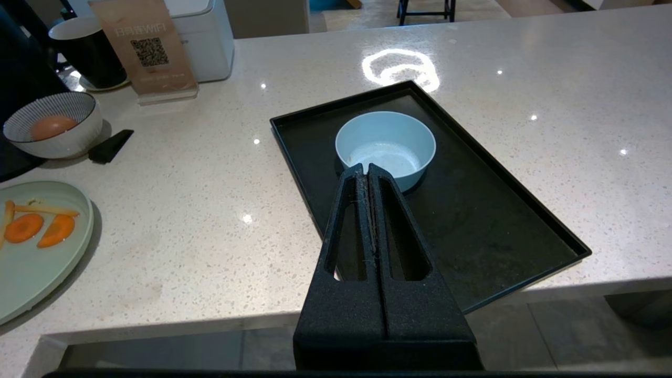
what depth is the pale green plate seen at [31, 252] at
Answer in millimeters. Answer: Approximately 388 mm.
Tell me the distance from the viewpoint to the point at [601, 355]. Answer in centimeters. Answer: About 105.7 cm.
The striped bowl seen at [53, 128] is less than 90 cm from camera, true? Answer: yes
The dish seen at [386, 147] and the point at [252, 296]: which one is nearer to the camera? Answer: That's the point at [252, 296].
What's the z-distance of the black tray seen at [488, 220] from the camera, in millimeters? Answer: The camera is 387 mm from the black tray seen at [488, 220].
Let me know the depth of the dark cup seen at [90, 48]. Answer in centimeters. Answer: I'd say 55.1 cm.
